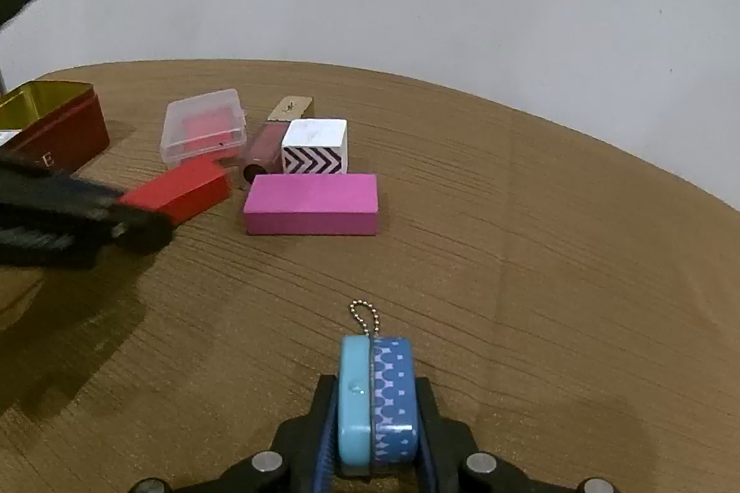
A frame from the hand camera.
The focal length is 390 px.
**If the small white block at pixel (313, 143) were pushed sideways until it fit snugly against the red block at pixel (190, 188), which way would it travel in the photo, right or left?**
left

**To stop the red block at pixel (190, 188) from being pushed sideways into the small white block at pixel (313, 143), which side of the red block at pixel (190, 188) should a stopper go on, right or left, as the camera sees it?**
right

